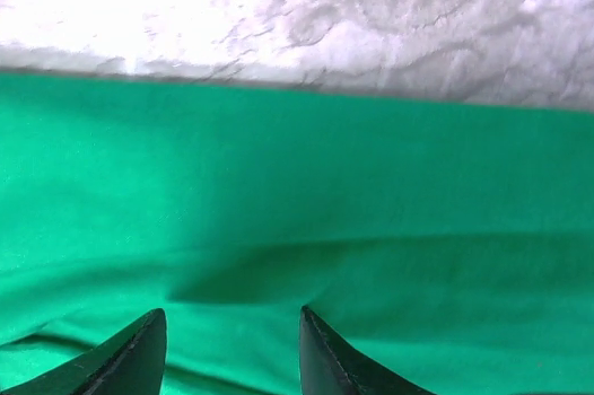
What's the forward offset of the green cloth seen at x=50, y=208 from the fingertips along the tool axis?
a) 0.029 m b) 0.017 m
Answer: a
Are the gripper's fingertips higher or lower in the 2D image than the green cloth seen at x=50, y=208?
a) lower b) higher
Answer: a
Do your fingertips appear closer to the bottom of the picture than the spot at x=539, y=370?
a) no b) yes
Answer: a
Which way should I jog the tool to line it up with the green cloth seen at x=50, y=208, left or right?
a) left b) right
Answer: a
